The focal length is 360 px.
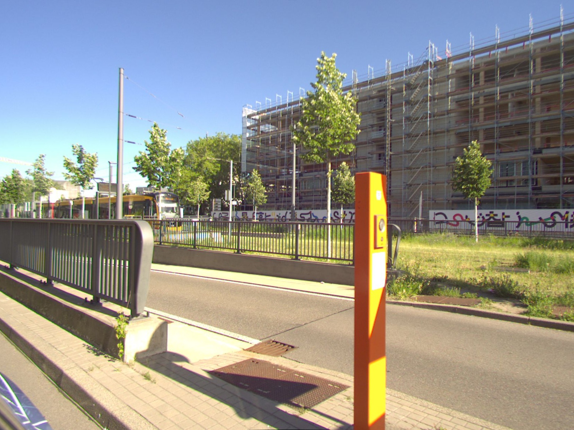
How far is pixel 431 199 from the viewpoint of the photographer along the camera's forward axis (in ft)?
144

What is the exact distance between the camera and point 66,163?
77.2 ft

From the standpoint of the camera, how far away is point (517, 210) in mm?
34694

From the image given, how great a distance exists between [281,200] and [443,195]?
27.1 meters

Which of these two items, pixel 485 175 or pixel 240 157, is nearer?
pixel 485 175

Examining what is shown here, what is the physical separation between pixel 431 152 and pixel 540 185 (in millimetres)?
12117

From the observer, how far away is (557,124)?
37157 millimetres

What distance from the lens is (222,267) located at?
38.0 feet

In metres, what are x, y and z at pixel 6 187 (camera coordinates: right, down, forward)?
(-28.57, -2.67, 37.11)

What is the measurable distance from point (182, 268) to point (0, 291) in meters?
6.16

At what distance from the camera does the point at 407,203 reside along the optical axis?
4400 centimetres

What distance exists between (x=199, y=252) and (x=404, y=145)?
1575 inches

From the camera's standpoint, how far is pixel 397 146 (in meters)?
47.0

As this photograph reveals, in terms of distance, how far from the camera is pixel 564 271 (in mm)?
9922

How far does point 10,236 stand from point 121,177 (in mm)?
14662

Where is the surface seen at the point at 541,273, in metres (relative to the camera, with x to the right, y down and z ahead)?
(7.17, 1.59, 9.92)

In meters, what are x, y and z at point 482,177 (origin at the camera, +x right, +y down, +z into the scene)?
(11.72, -2.21, 21.14)

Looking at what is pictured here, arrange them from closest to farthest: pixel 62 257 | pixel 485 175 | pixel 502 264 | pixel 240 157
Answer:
1. pixel 62 257
2. pixel 502 264
3. pixel 485 175
4. pixel 240 157

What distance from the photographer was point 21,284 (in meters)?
5.83

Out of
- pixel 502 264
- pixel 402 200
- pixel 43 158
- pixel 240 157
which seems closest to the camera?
pixel 502 264

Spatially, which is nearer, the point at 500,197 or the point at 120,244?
the point at 120,244

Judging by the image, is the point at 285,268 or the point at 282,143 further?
the point at 282,143

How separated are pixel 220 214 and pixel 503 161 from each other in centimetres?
4887
